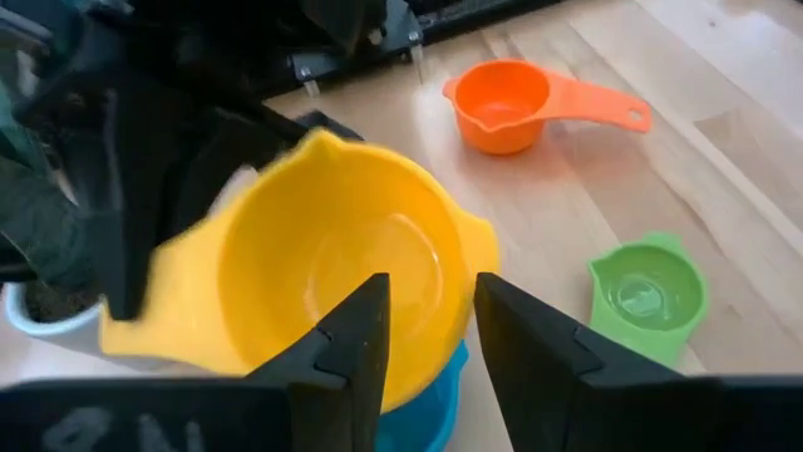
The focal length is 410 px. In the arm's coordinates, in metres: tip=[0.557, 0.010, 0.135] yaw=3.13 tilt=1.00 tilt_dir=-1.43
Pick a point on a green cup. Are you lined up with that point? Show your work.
Green cup: at (650, 288)
Going straight down, the gripper lands at: (444, 304)
Error right in the picture ≈ 0.100 m
Error up in the picture ≈ 0.055 m
Picture right, in the arm's axes = (cos(yaw), sin(yaw)) = (cos(3.13), sin(3.13)) = (-1.000, 0.012)
Picture up, in the arm's axes = (-sin(yaw), cos(yaw)) = (-0.012, -1.000)
Move = error right × picture right + error up × picture up = 0.100 × (-1.000, 0.012) + 0.055 × (-0.012, -1.000) = (-0.101, -0.054) m
Goal = tip + move = (0.557, 0.010) + (-0.101, -0.054) = (0.456, -0.044) m
Distance to move = √((-0.101)² + (-0.054)²) = 0.115 m
Lined up (within 0.02 m)? 0.115 ≥ 0.02, so no
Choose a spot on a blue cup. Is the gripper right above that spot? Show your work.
Blue cup: at (417, 426)
Going straight down, the gripper lands at: (444, 304)
Error right in the picture ≈ -0.026 m
Error up in the picture ≈ -0.015 m
Picture right, in the arm's axes = (cos(yaw), sin(yaw)) = (cos(3.13), sin(3.13)) = (-1.000, 0.012)
Picture up, in the arm's axes = (-sin(yaw), cos(yaw)) = (-0.012, -1.000)
Move = error right × picture right + error up × picture up = -0.026 × (-1.000, 0.012) + (-0.015) × (-0.012, -1.000) = (0.026, 0.015) m
Goal = tip + move = (0.557, 0.010) + (0.026, 0.015) = (0.583, 0.025) m
Distance to move = √(0.026² + 0.015²) = 0.030 m
Lined up (within 0.02 m)? 0.030 ≥ 0.02, so no
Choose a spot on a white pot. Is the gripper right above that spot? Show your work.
White pot: at (70, 333)
Going straight down, the gripper lands at: (444, 304)
Error right in the picture ≈ -0.206 m
Error up in the picture ≈ 0.029 m (measured parallel to the ground, though from here the point appears below the landing spot)
Picture right, in the arm's axes = (cos(yaw), sin(yaw)) = (cos(3.13), sin(3.13)) = (-1.000, 0.012)
Picture up, in the arm's axes = (-sin(yaw), cos(yaw)) = (-0.012, -1.000)
Move = error right × picture right + error up × picture up = -0.206 × (-1.000, 0.012) + 0.029 × (-0.012, -1.000) = (0.206, -0.031) m
Goal = tip + move = (0.557, 0.010) + (0.206, -0.031) = (0.763, -0.021) m
Distance to move = √(0.206² + (-0.031)²) = 0.208 m
Lined up (within 0.02 m)? 0.208 ≥ 0.02, so no
